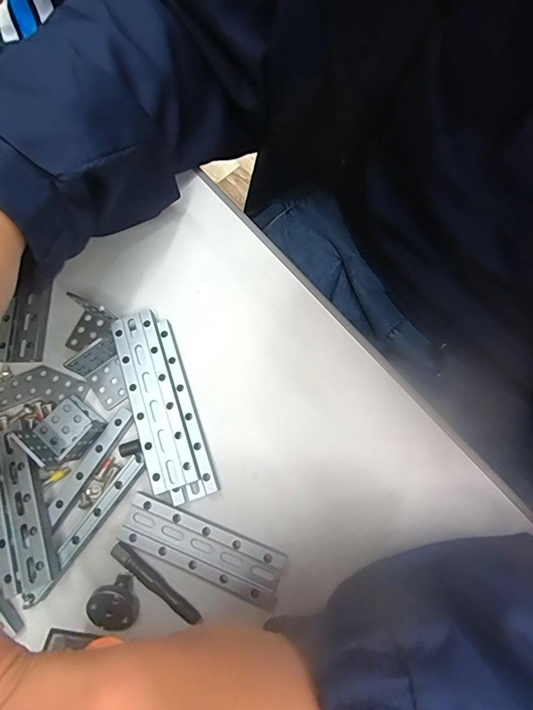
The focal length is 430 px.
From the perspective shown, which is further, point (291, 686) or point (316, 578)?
point (316, 578)

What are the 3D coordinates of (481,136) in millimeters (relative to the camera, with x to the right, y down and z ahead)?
(110, -112, 221)

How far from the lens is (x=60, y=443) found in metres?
0.225

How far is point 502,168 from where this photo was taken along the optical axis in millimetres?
222

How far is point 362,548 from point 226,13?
28.7cm

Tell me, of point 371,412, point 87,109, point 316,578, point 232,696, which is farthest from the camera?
point 371,412

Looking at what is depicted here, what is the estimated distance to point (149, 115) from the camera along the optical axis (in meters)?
0.220

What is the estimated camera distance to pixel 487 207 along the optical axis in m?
0.242

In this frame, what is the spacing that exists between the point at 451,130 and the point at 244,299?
0.144m

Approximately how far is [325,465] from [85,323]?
15.7 cm

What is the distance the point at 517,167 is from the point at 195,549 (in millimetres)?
247

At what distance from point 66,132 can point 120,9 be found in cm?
9.7

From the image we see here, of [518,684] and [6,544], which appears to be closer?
[518,684]

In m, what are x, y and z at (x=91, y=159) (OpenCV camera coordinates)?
(-0.072, -0.080, 0.177)

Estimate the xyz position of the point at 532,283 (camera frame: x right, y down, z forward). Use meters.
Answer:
(0.151, -0.041, 0.245)

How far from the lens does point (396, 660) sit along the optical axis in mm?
118

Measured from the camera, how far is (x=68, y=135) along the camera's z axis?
17.3 centimetres

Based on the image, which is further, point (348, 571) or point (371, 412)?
point (371, 412)

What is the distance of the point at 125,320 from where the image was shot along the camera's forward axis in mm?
237

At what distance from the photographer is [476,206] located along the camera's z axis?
0.815 feet

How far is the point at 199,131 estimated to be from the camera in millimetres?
261

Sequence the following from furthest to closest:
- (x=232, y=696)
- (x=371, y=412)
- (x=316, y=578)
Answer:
(x=371, y=412), (x=316, y=578), (x=232, y=696)
